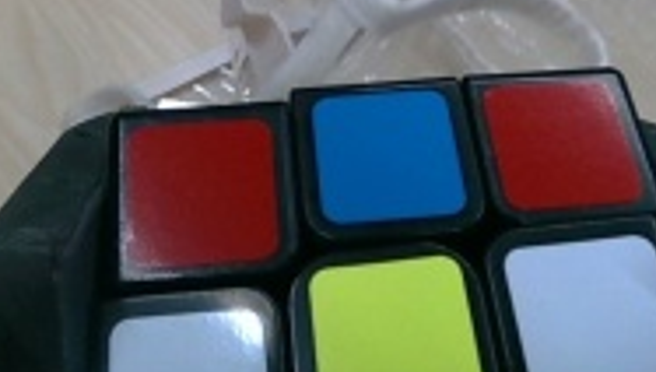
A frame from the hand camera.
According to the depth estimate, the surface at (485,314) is 7.9 cm from the camera.
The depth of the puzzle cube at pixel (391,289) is 7.9 cm.
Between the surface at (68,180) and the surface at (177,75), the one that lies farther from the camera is the surface at (177,75).
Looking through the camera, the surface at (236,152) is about 8.6 cm away.
